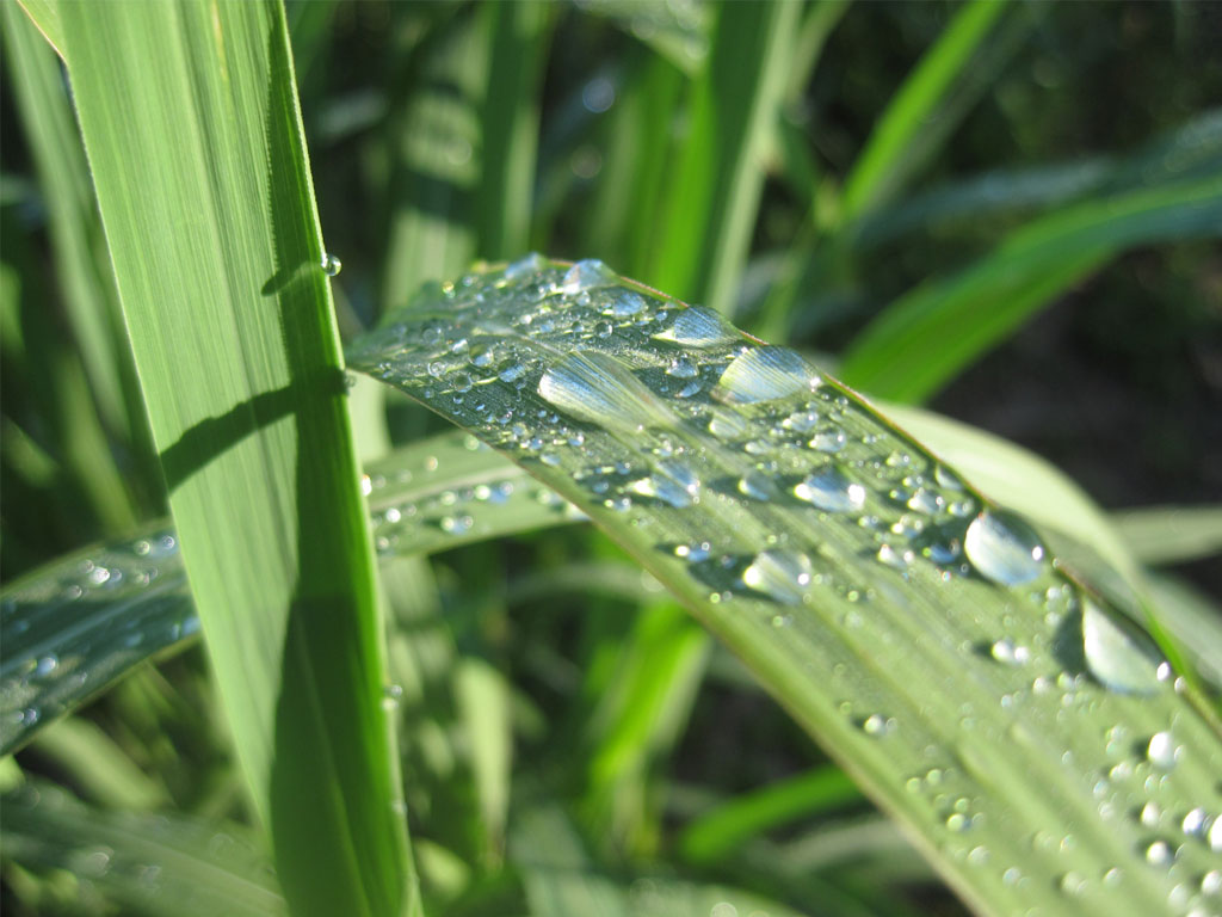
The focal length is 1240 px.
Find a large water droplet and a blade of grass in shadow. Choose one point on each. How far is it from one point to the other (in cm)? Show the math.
Large water droplet: pixel (602, 392), depth ≈ 6.1 cm
Blade of grass in shadow: pixel (764, 811), depth ≈ 13.8 cm
Gap across the image ≈ 4.6 cm
Depth gap = 13.8 - 6.1 = 7.7 cm
Straight-line distance = √(gap across the image² + depth gap²) = √(4.6² + 7.7²) = 9.0 cm
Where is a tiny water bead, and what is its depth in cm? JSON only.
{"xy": [765, 376], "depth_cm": 6.1}
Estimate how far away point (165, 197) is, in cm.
5.7
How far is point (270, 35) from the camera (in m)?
0.06
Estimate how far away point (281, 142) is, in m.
0.06
